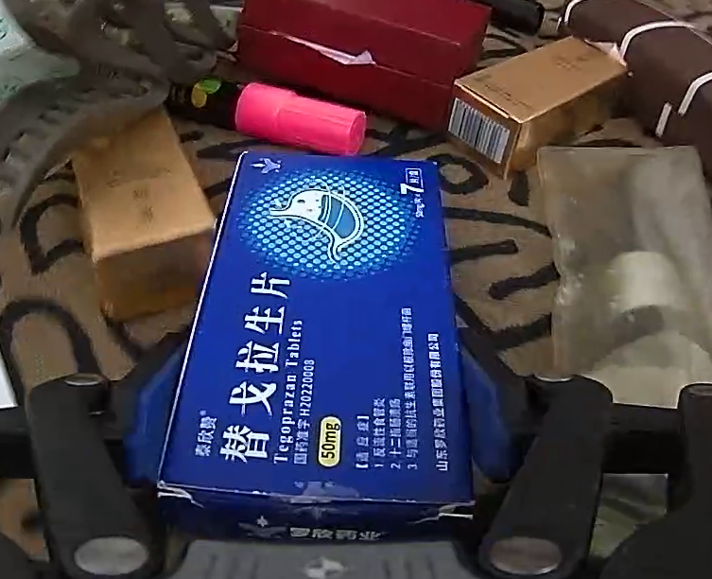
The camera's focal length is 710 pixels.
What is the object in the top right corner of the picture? A dark brown item with white stripes
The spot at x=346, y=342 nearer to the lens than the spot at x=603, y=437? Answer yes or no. No
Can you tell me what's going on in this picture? A blue box of Tegoprazan tablets sits between the black jaws of a gripper, with gold boxes, a dark red box, a pink-capped pen and other items around it on a brown patterned fabric.
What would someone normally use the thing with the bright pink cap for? It looks like a marker or highlighter, which is normally used for writing or marking text.
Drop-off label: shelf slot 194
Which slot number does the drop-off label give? Slot 194
